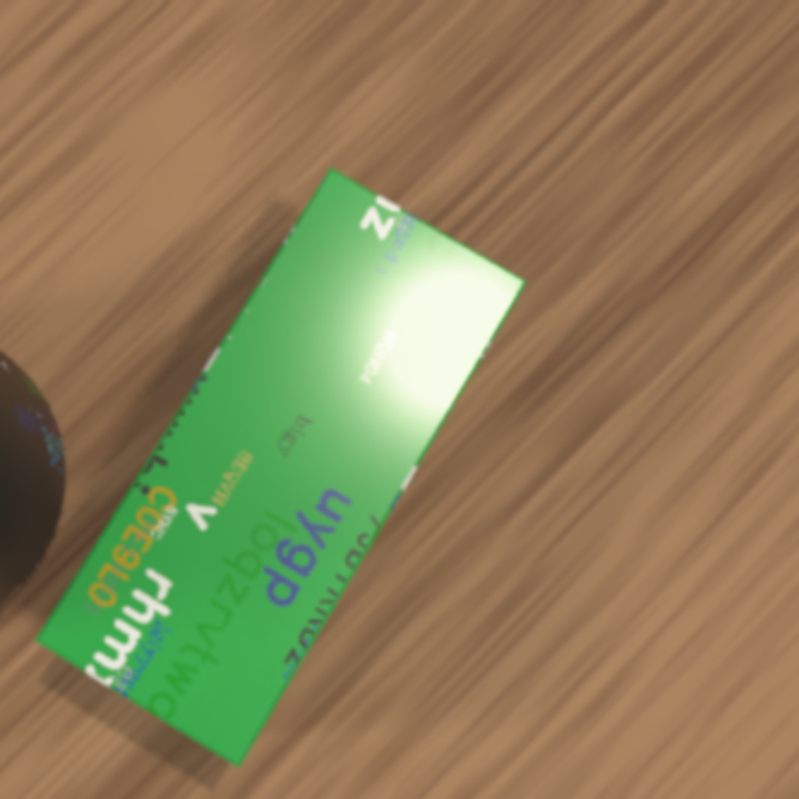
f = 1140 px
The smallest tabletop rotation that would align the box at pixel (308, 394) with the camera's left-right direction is 60°.
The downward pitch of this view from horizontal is 79°.
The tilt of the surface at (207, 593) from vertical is 90°.
